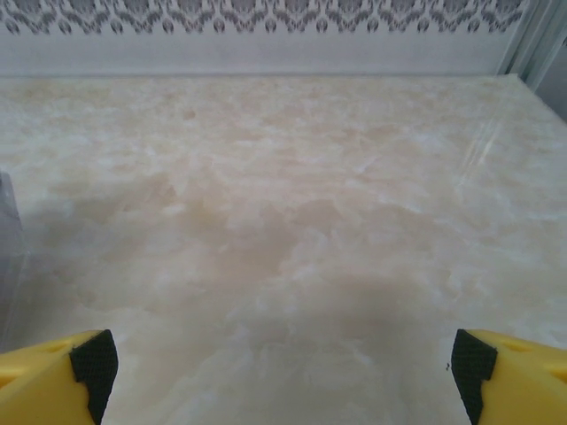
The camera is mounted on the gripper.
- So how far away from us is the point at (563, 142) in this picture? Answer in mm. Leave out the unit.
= 319
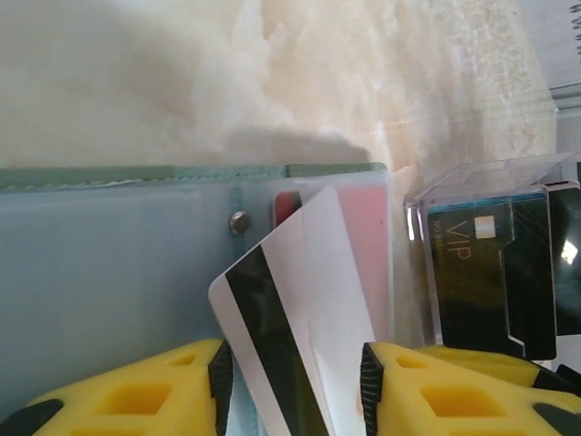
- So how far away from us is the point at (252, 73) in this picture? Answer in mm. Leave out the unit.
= 124
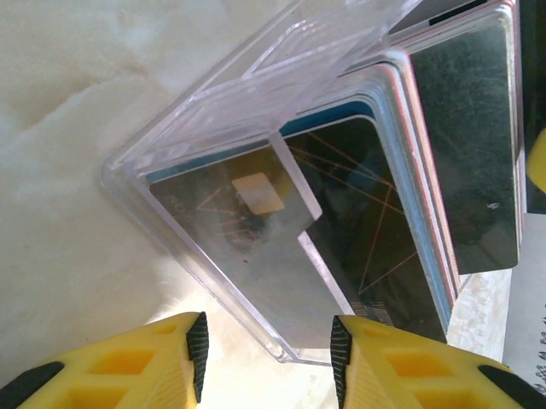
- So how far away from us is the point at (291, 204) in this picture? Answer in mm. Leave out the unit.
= 71
